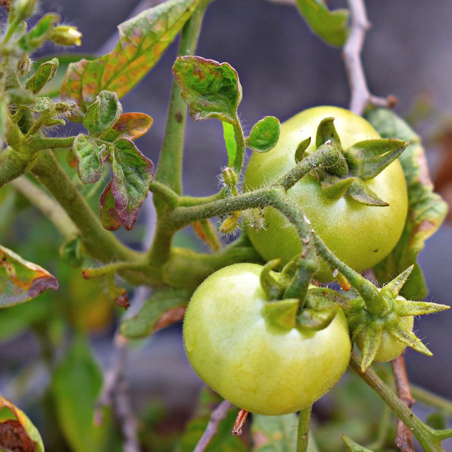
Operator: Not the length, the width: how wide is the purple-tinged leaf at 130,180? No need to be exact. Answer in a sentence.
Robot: The purple-tinged leaf at 130,180 has a width of 0.01 m.
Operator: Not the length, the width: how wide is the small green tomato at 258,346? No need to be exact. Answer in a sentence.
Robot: The small green tomato at 258,346 has a width of 0.04 m.
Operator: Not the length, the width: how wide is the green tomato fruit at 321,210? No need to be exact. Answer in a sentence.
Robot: The green tomato fruit at 321,210 has a width of 0.05 m.
